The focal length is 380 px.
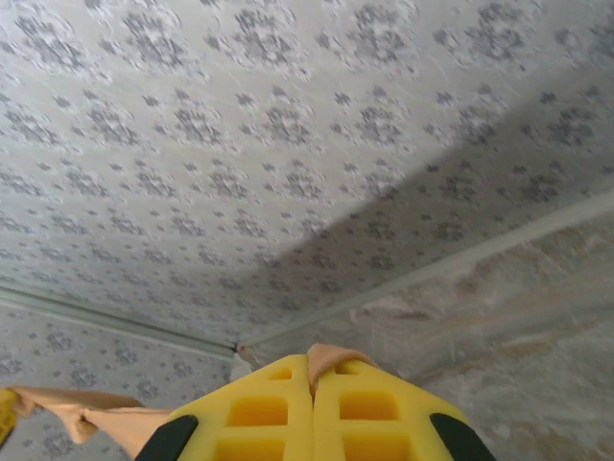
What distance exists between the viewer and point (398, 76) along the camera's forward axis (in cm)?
30.5

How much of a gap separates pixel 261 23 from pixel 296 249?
32.1 centimetres

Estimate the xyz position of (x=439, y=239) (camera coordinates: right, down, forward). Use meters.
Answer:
(0.175, 0.012, 0.497)

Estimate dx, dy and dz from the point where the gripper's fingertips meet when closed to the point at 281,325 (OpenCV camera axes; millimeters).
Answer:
(-57, 160, 685)

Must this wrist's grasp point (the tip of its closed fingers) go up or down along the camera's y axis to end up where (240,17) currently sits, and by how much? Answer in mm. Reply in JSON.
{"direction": "up", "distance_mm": 192}

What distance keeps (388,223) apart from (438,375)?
0.195m

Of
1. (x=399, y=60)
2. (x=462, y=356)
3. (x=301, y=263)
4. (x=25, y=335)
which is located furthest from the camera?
(x=25, y=335)

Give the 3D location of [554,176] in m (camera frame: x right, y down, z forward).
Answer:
(0.257, -0.057, 0.387)

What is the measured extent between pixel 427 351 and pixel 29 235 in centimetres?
59.6

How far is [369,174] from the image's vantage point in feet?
1.324

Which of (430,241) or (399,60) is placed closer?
(399,60)

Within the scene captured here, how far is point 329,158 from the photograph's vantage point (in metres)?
0.388

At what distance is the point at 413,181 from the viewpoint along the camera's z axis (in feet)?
1.338

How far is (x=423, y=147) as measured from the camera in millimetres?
366

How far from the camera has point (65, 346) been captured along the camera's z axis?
0.738m

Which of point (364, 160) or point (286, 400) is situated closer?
point (286, 400)

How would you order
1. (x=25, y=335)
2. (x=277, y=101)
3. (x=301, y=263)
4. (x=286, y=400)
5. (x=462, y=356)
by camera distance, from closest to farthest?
1. (x=286, y=400)
2. (x=277, y=101)
3. (x=462, y=356)
4. (x=301, y=263)
5. (x=25, y=335)

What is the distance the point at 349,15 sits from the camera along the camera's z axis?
0.880 ft

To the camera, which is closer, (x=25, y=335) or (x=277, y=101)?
(x=277, y=101)

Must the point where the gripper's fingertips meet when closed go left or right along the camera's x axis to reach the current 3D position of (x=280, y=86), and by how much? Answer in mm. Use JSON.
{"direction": "left", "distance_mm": 25}

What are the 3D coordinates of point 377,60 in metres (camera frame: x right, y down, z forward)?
(0.055, -0.135, 0.295)

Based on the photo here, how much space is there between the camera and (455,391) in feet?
1.408

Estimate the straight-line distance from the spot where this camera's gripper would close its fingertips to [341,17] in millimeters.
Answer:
260

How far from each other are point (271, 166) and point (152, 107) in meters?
0.129

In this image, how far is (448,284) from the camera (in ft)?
1.618

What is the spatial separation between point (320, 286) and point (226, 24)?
1.453 ft

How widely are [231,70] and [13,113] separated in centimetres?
23.1
